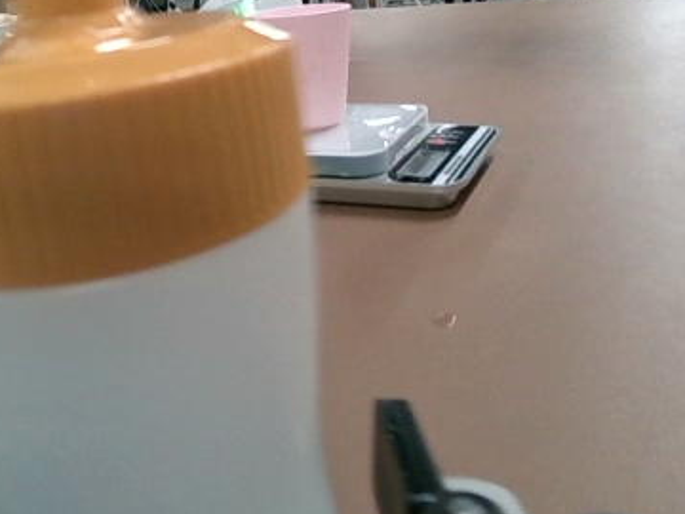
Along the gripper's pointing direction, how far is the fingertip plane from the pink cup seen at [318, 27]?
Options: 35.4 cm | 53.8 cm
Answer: 35.4 cm
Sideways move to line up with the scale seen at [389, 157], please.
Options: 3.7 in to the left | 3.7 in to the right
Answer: 3.7 in to the right
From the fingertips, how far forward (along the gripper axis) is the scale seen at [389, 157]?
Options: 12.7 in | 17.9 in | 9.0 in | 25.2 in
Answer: 12.7 in
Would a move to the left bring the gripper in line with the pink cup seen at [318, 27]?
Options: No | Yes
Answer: No
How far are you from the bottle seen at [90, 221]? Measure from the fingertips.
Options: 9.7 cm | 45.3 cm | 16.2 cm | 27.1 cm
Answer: 9.7 cm
